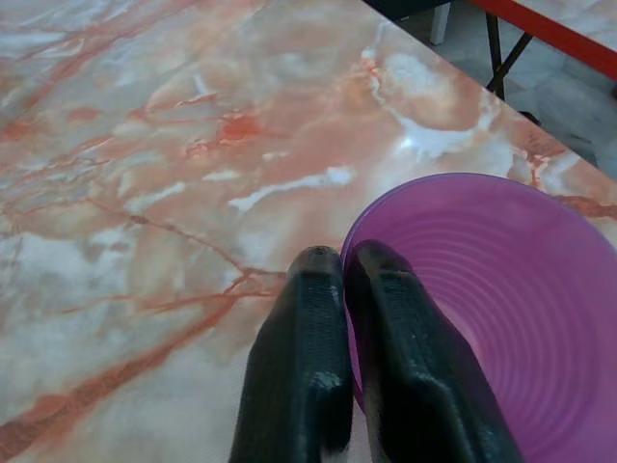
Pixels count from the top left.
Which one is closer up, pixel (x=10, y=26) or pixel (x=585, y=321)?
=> pixel (x=585, y=321)
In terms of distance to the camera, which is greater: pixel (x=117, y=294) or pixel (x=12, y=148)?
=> pixel (x=12, y=148)
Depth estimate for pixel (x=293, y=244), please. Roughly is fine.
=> 21 cm
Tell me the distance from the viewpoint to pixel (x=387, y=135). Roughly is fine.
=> 25 cm
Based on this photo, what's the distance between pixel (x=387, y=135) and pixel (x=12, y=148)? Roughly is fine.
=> 27 cm
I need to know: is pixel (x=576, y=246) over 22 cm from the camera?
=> no
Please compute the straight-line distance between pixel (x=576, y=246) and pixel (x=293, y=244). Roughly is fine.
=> 13 cm
